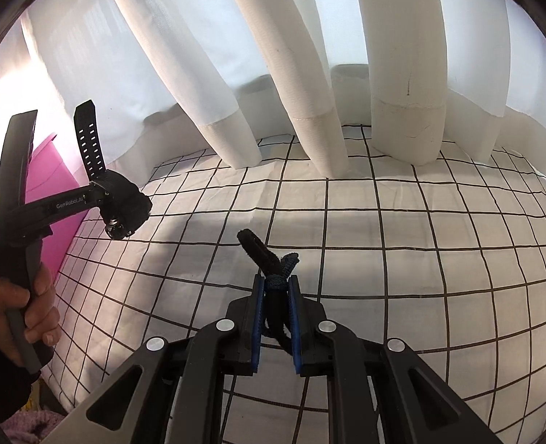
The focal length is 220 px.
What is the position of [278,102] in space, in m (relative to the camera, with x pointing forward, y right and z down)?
(0.262, 0.007, -0.156)

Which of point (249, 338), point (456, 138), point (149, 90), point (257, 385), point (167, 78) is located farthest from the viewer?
point (149, 90)

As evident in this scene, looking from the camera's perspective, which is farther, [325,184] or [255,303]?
[325,184]

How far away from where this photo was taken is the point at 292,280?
4.46 inches

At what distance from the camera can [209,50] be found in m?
0.204

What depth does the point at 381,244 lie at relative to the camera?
0.517 ft

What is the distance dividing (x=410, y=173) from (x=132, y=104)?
0.407 m

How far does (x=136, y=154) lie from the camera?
0.972 feet

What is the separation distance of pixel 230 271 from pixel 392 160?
200 millimetres

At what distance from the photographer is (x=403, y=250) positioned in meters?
0.149

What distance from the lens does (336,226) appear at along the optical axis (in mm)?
179

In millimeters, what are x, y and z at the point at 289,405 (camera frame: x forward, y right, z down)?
(103, 10, 113)

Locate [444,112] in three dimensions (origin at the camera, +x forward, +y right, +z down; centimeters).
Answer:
(15.4, 17.1, -11.2)

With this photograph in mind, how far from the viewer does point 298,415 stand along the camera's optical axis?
0.097m

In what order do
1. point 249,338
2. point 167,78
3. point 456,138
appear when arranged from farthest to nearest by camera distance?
point 456,138 > point 167,78 > point 249,338

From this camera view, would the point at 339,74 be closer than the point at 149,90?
Yes

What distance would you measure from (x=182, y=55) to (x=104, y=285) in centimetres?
26.7

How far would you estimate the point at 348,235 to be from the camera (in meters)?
0.170

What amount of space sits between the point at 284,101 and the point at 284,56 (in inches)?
1.79

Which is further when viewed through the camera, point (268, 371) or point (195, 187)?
point (195, 187)

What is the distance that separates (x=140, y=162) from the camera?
30.8cm

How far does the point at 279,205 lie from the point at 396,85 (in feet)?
0.519

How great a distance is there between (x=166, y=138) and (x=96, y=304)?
0.276 m
